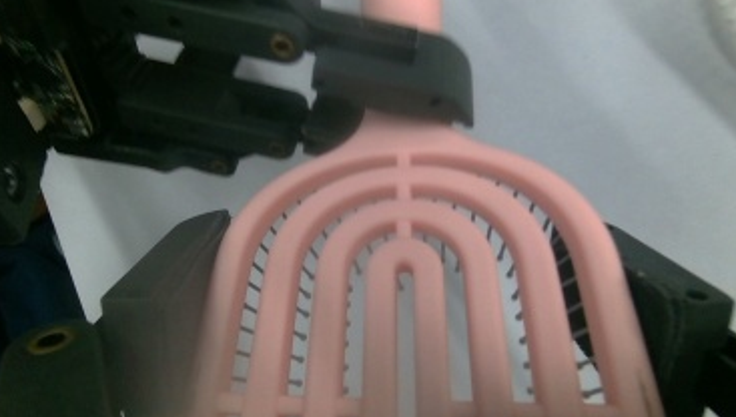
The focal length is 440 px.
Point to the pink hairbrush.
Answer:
(408,289)

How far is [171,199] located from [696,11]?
0.25 m

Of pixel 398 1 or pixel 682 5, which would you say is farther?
pixel 682 5

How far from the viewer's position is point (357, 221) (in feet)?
0.24

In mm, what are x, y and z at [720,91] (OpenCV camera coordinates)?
(141, -47, 180)

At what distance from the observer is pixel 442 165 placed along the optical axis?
8.3 cm

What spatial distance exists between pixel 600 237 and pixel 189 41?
9.1 centimetres

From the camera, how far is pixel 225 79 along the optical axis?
0.12 meters

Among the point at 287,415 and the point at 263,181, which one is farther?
the point at 263,181

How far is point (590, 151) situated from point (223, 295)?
0.548ft

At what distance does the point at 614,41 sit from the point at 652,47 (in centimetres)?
1.5

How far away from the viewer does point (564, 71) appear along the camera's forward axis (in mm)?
192

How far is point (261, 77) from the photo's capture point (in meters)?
0.22

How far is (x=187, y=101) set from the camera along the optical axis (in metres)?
0.12

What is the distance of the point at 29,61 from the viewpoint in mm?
95

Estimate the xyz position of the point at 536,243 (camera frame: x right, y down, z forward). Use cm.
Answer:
(2.6, 0.5, 6.8)

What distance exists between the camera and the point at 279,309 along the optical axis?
0.07 meters
